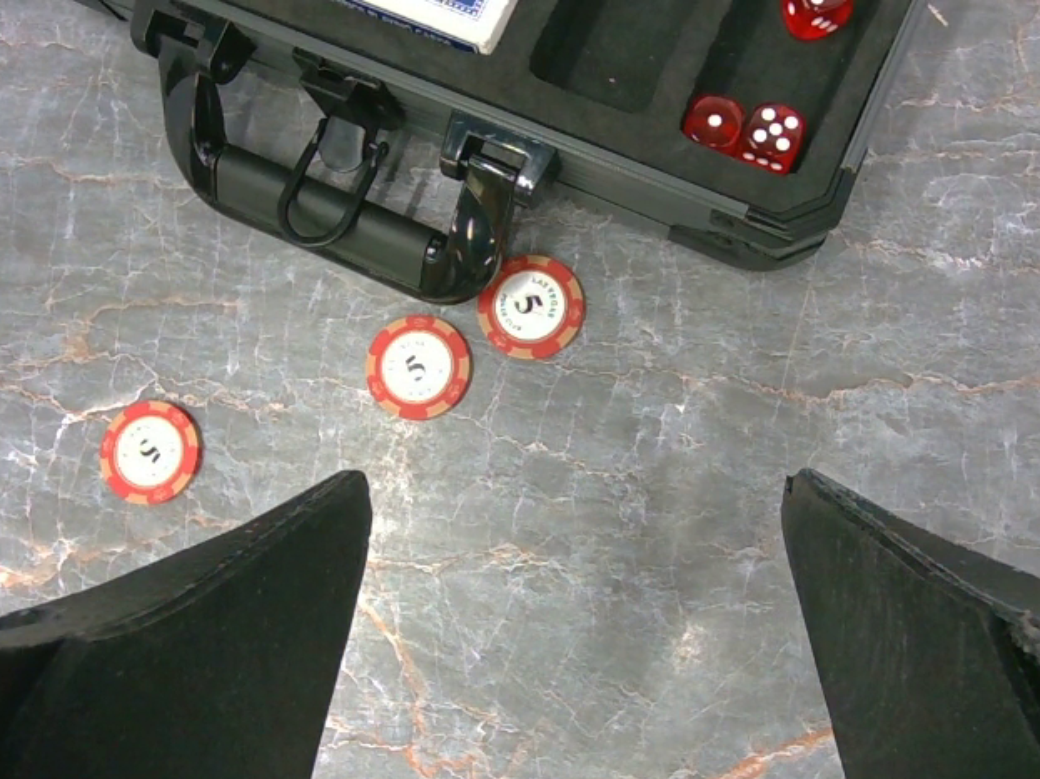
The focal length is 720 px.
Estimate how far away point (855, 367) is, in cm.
26.2
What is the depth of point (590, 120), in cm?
22.4
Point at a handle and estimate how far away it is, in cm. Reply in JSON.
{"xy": [441, 267], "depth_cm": 25.3}
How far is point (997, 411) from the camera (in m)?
0.257
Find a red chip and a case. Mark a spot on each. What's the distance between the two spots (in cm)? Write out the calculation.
Red chip: pixel (535, 299), depth ≈ 27.1 cm
Case: pixel (553, 112), depth ≈ 22.5 cm
Difference across the image ≈ 5.3 cm
Depth difference = 27.1 - 22.5 = 4.6 cm
Total distance = √(difference across the image² + depth difference²) = √(5.3² + 4.6²) = 7.0 cm
